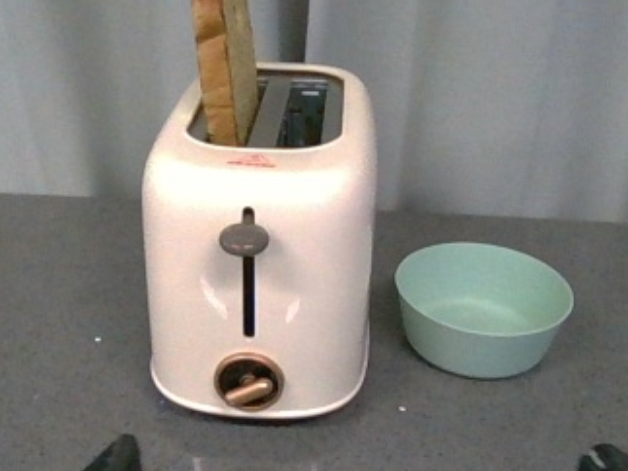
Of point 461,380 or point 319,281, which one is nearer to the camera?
point 319,281

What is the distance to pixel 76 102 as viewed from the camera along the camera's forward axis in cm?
70.4

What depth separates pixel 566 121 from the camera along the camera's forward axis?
0.704 metres

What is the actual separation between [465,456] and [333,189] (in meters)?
0.178

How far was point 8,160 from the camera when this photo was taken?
731mm

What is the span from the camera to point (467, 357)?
496 mm

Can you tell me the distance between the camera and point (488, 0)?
2.135 ft

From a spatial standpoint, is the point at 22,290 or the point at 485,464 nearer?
the point at 485,464

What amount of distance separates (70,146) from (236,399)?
15.33 inches

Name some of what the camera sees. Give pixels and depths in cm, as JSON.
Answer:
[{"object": "bread slice", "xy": [226, 57], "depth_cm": 43.0}]

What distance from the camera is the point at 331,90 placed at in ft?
1.708

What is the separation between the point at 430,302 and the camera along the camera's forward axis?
1.892ft

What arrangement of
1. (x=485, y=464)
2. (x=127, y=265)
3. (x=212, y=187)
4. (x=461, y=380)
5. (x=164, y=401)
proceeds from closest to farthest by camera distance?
(x=212, y=187) < (x=485, y=464) < (x=164, y=401) < (x=461, y=380) < (x=127, y=265)

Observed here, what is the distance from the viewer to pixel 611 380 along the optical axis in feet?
1.707

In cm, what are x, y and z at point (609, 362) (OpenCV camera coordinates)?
(20.5, 8.9, 53.9)

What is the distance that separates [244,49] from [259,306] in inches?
6.60

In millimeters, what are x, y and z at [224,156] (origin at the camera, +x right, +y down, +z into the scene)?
(-46, -40, 403)

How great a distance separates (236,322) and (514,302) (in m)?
0.249
